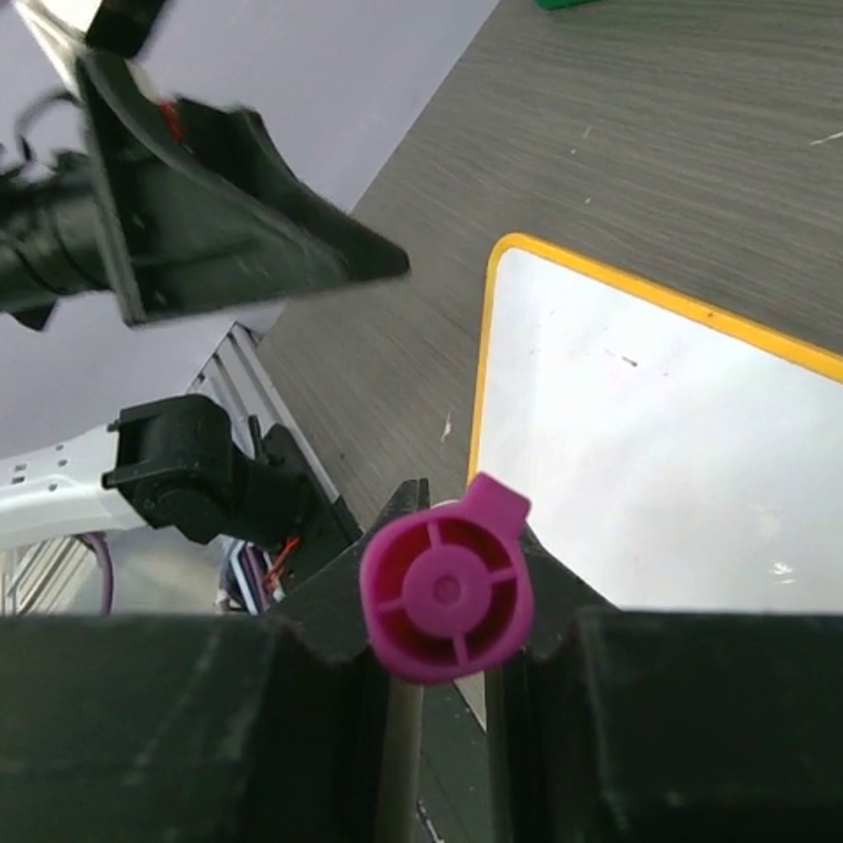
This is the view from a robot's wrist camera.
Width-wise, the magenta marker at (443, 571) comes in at 1.7 centimetres.
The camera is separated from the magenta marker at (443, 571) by 6.7 centimetres.
